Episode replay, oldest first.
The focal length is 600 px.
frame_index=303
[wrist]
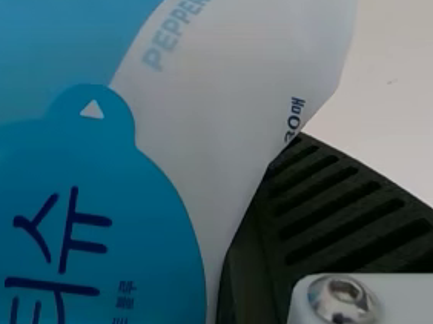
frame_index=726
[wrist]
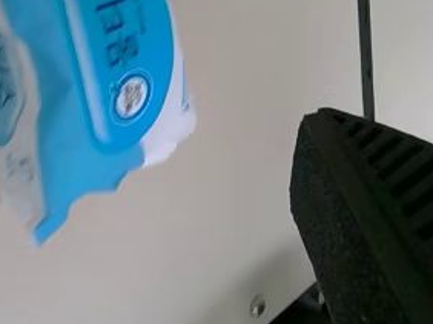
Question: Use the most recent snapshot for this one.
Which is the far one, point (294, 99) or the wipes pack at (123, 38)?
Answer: Point (294, 99)

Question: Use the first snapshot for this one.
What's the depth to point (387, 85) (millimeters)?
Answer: 280 millimetres

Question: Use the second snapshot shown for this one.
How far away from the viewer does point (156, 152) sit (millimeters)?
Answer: 224 millimetres

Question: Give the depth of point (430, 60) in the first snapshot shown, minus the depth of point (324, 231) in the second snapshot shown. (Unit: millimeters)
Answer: 176 millimetres

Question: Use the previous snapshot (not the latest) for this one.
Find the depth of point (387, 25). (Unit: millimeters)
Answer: 270 millimetres

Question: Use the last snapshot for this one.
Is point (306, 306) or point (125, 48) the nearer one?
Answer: Point (125, 48)

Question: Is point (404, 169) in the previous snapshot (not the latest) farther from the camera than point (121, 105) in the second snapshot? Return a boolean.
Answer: True

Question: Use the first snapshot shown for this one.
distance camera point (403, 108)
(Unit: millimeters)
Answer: 286 millimetres

